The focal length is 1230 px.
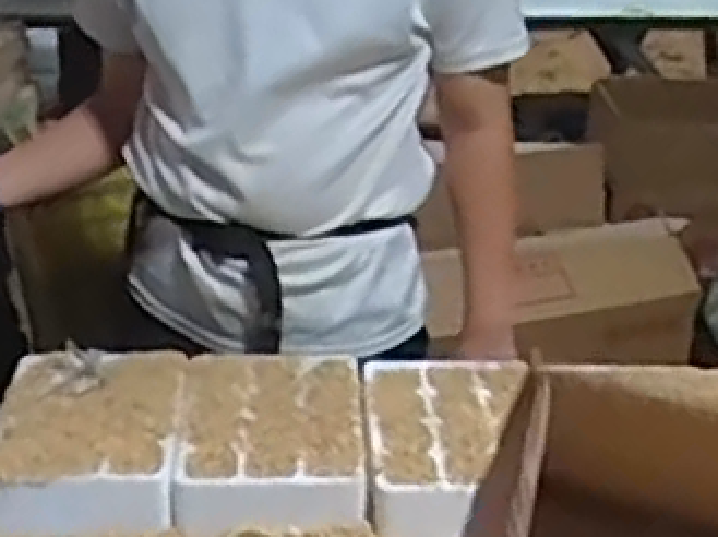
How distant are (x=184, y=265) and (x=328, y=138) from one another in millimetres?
215

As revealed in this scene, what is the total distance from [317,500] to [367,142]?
0.405 metres

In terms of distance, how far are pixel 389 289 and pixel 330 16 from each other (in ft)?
1.096

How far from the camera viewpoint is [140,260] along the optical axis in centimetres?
140.9

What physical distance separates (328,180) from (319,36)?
0.163 metres

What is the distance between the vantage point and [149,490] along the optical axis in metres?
1.146

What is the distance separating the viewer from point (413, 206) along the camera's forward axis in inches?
56.25

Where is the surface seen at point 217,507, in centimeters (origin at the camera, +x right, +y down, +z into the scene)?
(-13.4, 22.6, 115.5)

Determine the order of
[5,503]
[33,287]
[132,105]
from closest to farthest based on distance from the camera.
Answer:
1. [5,503]
2. [132,105]
3. [33,287]

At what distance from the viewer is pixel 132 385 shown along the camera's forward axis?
1.269 metres

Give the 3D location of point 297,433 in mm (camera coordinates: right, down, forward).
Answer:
(-61, 163, 1213)

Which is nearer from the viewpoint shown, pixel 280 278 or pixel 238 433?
pixel 238 433

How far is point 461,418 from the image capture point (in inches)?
49.22

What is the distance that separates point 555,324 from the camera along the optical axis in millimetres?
1987

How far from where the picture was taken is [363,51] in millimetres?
1276

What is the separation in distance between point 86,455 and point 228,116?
36.7cm

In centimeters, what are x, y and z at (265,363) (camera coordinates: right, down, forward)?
(-10.1, 10.2, 131.8)

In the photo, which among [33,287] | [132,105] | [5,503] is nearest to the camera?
[5,503]

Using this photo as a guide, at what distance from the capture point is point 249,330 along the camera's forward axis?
53.39 inches

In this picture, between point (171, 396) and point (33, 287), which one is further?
point (33, 287)

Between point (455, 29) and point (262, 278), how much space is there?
0.337m

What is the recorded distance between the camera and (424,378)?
129.5 cm
